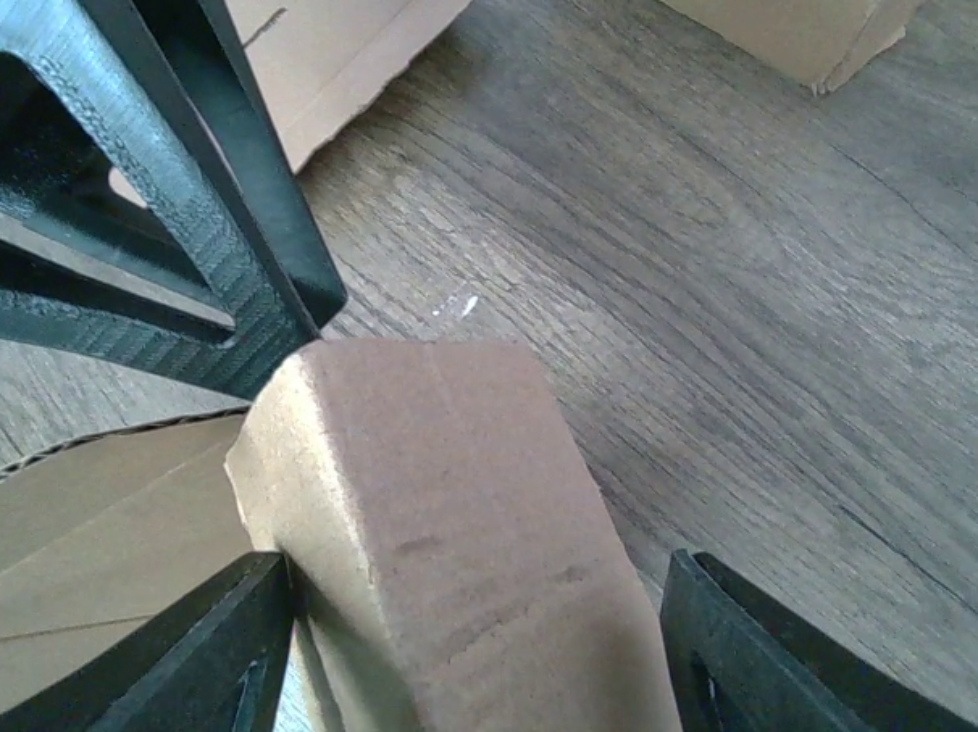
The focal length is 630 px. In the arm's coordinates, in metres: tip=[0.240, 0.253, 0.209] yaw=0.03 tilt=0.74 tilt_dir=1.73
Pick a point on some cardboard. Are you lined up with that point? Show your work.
Cardboard: at (481, 615)
Spot straight below the gripper: (476, 588)
Error right in the picture ≈ 0.003 m
Error up in the picture ≈ -0.002 m
Picture right, in the arm's axes = (cos(yaw), sin(yaw)) = (cos(0.03), sin(0.03)) = (1.000, 0.030)
Picture up, in the arm's axes = (-sin(yaw), cos(yaw)) = (-0.030, 1.000)
Move = error right · picture right + error up · picture up = 0.003 · (1.000, 0.030) + (-0.002) · (-0.030, 1.000) = (0.003, -0.002) m
New position = tip + move = (0.240, 0.253) + (0.003, -0.002) = (0.243, 0.251) m
Length of the move = √(0.003² + (-0.002)²) = 0.004 m
Lined up (within 0.02 m)? 0.004 < 0.02, so yes
